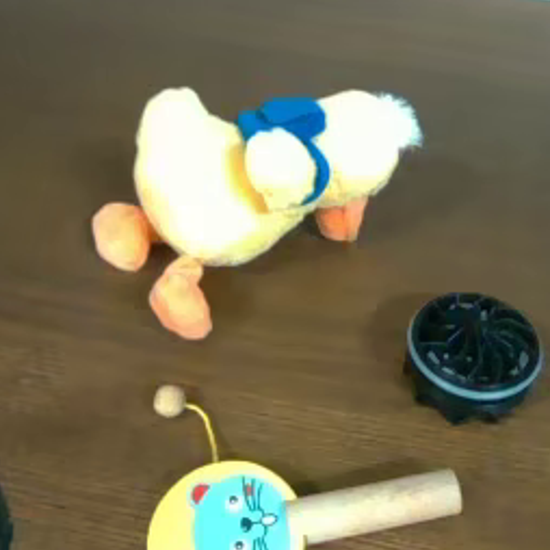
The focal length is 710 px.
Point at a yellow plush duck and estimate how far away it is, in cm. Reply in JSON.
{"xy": [239, 176], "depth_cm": 28.0}
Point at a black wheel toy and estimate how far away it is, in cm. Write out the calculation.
Location: (475, 356)
Endpoints: (408, 358), (542, 358)
Size in the image = 542 - 408 = 134 px
True size: about 5.1 cm
Distance = focal length * true size / size in the image = 710 * 5.1 / 134 = 27.0 cm
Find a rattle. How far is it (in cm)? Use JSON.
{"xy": [234, 527], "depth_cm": 22.1}
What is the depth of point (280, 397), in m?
0.273
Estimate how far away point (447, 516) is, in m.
0.242
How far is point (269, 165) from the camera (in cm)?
27.2
